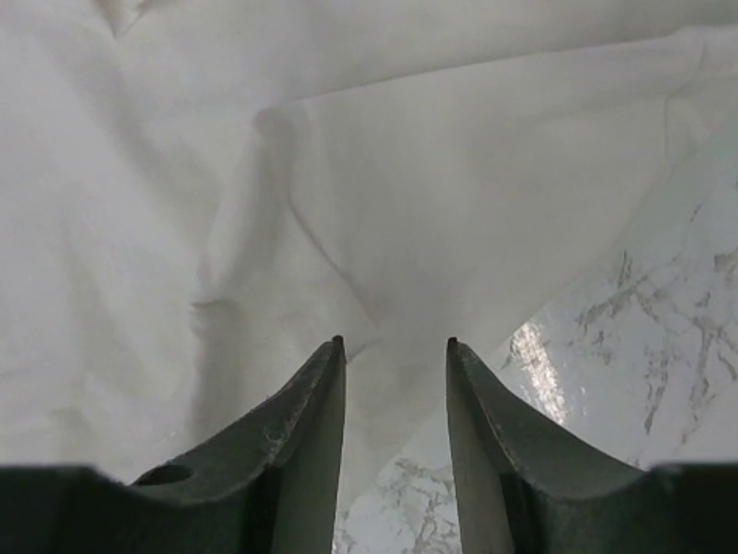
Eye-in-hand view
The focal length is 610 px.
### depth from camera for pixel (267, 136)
0.175 metres.

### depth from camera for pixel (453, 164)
0.173 metres.

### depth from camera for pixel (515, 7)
0.168 metres.

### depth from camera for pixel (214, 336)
0.181 metres.

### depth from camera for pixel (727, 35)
0.152 metres.

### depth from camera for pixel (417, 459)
0.182 metres.

